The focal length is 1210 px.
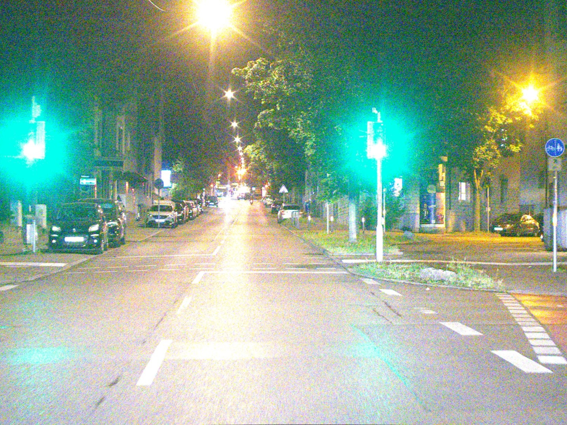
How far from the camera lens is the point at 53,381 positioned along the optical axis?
10413 millimetres

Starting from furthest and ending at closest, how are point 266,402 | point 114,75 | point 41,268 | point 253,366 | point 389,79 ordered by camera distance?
point 114,75 > point 389,79 > point 41,268 > point 253,366 > point 266,402

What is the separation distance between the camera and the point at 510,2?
226 feet

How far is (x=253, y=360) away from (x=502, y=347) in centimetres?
282

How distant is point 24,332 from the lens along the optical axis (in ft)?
48.3

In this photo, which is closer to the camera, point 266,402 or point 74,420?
point 74,420

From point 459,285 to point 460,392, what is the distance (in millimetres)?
13094

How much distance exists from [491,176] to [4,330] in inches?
2265

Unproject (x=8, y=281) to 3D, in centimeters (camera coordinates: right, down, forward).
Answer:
(-540, 134, 2394)

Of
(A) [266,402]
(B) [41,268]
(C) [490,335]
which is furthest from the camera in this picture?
(B) [41,268]

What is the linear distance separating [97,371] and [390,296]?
9.50 m

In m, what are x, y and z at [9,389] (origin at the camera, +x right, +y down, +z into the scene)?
(-2.28, 1.46, 10.14)

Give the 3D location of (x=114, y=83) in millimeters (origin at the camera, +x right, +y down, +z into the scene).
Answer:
(-8478, -6475, 61148)

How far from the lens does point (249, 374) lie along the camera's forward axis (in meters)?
10.8

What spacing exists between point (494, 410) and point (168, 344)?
16.4ft

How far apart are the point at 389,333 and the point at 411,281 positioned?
32.0 ft

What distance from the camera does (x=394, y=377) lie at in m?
10.8

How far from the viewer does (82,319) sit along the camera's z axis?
15866mm

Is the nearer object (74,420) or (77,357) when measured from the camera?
(74,420)

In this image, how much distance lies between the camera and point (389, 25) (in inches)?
1432

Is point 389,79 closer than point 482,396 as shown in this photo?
No

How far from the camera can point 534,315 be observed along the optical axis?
17.0m

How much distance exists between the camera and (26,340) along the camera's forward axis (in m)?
13.7
